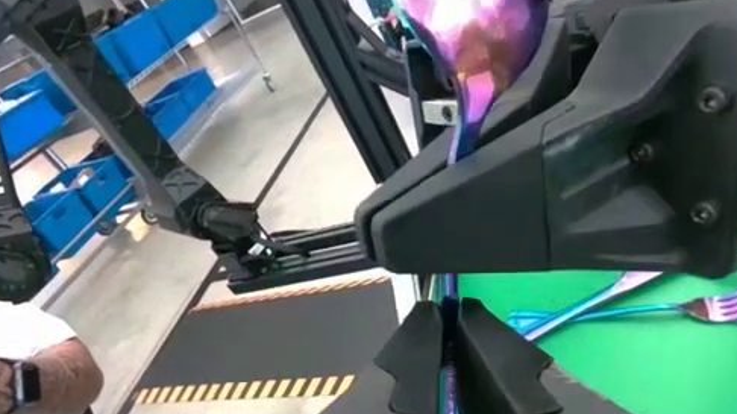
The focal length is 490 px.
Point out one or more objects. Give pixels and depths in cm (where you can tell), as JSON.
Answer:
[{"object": "purple bowl", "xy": [464, 12], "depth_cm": 8.7}, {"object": "forearm", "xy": [2, 390]}]

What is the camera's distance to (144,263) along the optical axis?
9.346 ft

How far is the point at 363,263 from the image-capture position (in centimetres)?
55.3

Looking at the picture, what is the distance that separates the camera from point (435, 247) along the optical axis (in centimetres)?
9.9

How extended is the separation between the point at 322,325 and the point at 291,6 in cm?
141.1

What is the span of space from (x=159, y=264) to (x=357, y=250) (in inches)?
97.06

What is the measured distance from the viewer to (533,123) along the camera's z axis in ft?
0.327

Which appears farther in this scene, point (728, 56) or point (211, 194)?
point (211, 194)

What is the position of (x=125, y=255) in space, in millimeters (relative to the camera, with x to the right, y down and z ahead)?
(-1476, 299, 3054)

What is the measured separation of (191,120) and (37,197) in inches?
48.69

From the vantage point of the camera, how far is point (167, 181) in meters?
0.544

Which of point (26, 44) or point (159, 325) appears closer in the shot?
point (26, 44)

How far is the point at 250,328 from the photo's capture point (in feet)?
6.173

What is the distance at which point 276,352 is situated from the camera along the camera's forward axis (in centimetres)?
170.0

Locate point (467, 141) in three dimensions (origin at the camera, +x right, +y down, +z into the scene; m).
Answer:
(0.020, -0.013, 0.098)

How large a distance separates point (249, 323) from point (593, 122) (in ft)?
6.381

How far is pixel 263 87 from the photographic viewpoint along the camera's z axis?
184.79 inches

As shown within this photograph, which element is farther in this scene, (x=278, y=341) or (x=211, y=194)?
(x=278, y=341)
